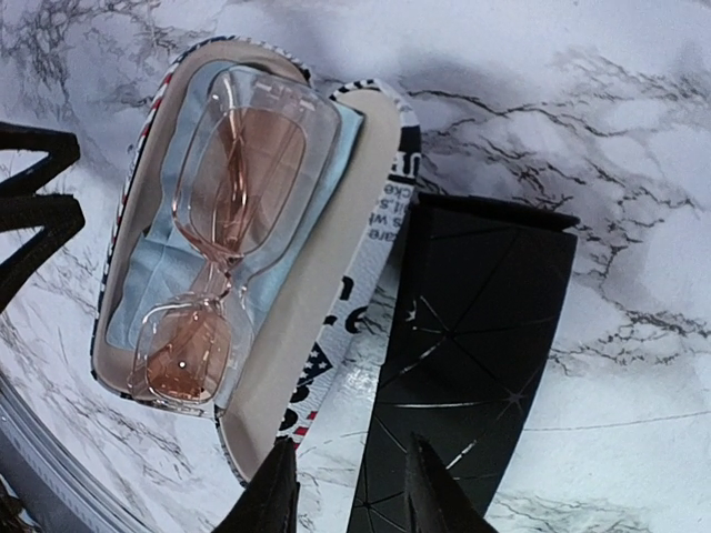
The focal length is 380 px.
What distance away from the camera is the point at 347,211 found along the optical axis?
123mm

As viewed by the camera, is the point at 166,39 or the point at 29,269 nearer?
the point at 29,269

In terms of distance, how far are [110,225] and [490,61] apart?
0.667 ft

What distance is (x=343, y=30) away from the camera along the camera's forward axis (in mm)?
135

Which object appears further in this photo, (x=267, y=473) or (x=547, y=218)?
(x=547, y=218)

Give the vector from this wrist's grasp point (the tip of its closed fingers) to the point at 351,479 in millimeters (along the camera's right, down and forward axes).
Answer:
(1, 54, 74)

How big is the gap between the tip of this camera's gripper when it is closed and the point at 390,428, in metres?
0.032

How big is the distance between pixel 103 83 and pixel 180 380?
0.560ft

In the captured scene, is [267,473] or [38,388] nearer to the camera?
[267,473]

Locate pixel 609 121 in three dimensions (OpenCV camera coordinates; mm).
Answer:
(98, -53, 113)

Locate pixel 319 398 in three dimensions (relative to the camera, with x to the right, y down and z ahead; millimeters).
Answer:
(-9, 43, 116)

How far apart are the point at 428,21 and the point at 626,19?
0.270 feet

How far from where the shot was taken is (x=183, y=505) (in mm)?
213

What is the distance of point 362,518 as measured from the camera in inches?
5.24

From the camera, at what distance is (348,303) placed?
103 mm

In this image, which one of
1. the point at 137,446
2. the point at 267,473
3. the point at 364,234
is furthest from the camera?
the point at 137,446

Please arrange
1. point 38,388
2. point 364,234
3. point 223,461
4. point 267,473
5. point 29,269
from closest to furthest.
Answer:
point 267,473 < point 364,234 < point 29,269 < point 223,461 < point 38,388

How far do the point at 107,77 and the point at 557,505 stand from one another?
33.0cm

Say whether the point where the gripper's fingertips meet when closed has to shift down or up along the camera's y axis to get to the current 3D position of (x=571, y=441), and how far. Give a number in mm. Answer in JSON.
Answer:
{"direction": "down", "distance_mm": 25}

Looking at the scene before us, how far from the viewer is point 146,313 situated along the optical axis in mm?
136

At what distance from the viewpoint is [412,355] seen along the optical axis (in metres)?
0.115

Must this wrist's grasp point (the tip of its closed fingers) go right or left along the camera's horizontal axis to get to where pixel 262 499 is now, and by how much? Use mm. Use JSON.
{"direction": "left", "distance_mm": 18}

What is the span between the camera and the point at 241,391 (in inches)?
6.13

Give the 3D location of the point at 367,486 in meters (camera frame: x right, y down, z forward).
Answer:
(0.008, 0.085, 0.130)

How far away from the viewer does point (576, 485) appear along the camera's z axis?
0.447 ft

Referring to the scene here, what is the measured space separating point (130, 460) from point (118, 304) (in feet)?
0.551

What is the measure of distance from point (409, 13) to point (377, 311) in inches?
4.70
